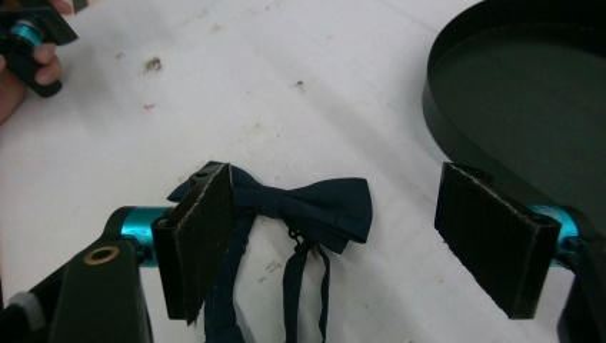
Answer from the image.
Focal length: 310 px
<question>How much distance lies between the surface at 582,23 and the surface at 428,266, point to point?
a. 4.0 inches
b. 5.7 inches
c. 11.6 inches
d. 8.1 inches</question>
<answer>d</answer>
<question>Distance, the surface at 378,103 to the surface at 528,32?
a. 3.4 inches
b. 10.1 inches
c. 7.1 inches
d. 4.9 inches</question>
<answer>d</answer>
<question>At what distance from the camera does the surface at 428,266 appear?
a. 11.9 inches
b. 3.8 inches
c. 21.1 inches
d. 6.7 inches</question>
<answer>d</answer>
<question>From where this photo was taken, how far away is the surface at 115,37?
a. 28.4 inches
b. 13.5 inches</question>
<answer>b</answer>
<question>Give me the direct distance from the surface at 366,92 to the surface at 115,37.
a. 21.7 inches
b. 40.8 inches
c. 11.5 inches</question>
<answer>c</answer>
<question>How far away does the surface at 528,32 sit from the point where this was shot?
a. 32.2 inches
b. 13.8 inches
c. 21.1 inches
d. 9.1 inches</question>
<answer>d</answer>
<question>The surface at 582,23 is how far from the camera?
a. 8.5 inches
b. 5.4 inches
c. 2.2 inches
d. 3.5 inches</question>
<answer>a</answer>
